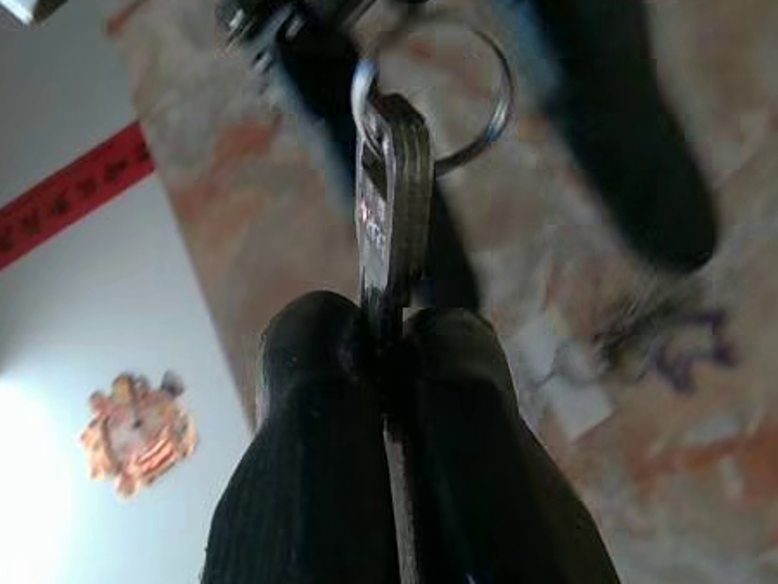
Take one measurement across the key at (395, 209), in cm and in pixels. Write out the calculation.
True size ≈ 3.1 cm
Endpoints: (395, 95), (395, 341)
Size in pixels = 341 - 95 = 246 px
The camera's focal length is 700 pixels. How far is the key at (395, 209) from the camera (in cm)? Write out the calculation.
Depth = focal length · true size / size in pixels = 700 · 3.1 / 246 = 8.8 cm
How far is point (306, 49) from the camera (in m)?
0.148
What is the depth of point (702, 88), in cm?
48.6
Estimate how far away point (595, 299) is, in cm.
49.2
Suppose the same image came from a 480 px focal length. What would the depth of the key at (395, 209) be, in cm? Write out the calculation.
Depth = focal length · true size / size in pixels = 480 · 3.1 / 246 = 6.0 cm
